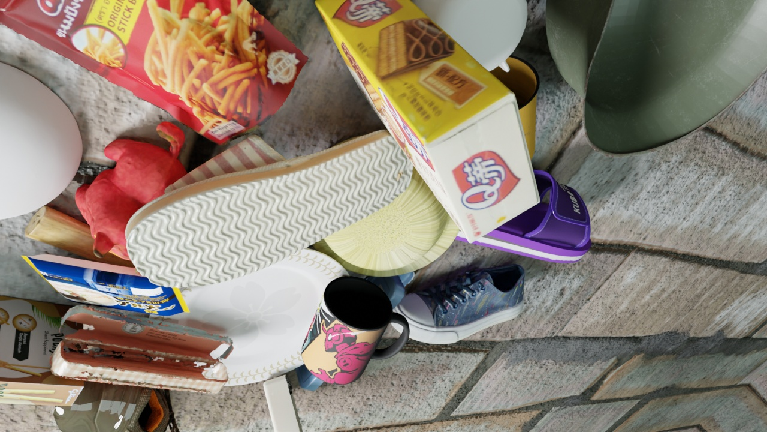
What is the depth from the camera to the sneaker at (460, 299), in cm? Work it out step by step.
Opposite edges: (402, 315), (523, 269)
True span parallel to the image plane ≈ 18.8 cm
Span in the image = √((523 - 402)² + (315 - 269)²) = 129 px
Focal length ≈ 550 px
Distance from the camera = focal length × true span / span in the image = 550 × 18.8 / 129 = 80.2 cm
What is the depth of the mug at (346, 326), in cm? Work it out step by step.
Opposite edges: (348, 275), (348, 383)
True span parallel to the image plane ≈ 12.7 cm
Span in the image = 383 - 275 = 108 px
Distance from the camera = focal length × true span / span in the image = 550 × 12.7 / 108 = 64.7 cm
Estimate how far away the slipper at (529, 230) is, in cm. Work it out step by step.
Opposite edges: (544, 171), (481, 245)
True span parallel to the image plane ≈ 12.3 cm
Span in the image = √((544 - 481)² + (245 - 171)²) = 97 px
Distance from the camera = focal length × true span / span in the image = 550 × 12.3 / 97 = 69.7 cm
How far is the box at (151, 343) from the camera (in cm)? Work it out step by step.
Opposite edges: (55, 349), (227, 374)
True span parallel to the image plane ≈ 18.2 cm
Span in the image = √((227 - 55)² + (374 - 349)²) = 174 px
Distance from the camera = focal length × true span / span in the image = 550 × 18.2 / 174 = 57.5 cm
